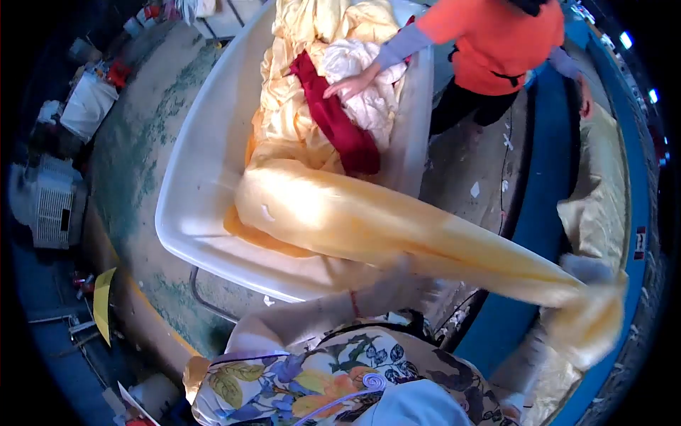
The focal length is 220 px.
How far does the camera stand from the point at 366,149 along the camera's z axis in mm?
694

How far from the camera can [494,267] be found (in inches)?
8.46

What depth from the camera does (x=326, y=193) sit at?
405 mm

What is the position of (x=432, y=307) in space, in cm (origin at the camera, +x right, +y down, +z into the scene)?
(60.4, 66.0, 126.7)

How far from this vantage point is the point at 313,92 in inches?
30.70

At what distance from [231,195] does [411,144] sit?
0.741 meters

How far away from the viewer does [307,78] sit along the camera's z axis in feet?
2.622

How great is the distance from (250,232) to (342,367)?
785 millimetres

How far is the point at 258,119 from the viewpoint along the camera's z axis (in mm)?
877

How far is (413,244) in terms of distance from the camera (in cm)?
30.2

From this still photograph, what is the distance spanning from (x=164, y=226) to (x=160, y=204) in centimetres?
7.3

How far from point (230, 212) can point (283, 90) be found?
566mm

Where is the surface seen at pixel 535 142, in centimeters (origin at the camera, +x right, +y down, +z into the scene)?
(148.0, -50.5, 110.9)

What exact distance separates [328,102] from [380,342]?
73.6 centimetres

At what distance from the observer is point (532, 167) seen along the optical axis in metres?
1.093

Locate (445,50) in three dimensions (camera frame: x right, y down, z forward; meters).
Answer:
(0.435, -0.668, 0.658)

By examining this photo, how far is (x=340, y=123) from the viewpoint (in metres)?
0.686

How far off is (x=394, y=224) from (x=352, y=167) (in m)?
0.409
